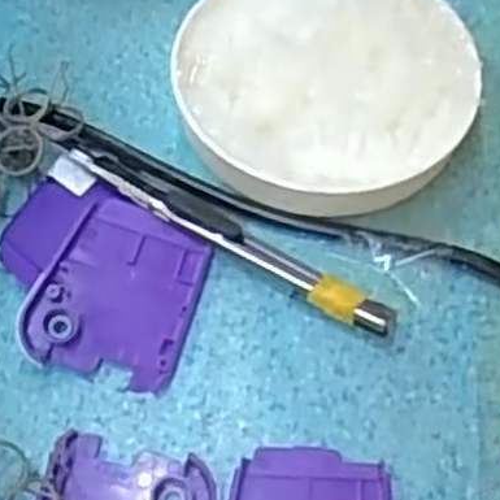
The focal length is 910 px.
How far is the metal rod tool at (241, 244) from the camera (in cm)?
31.4
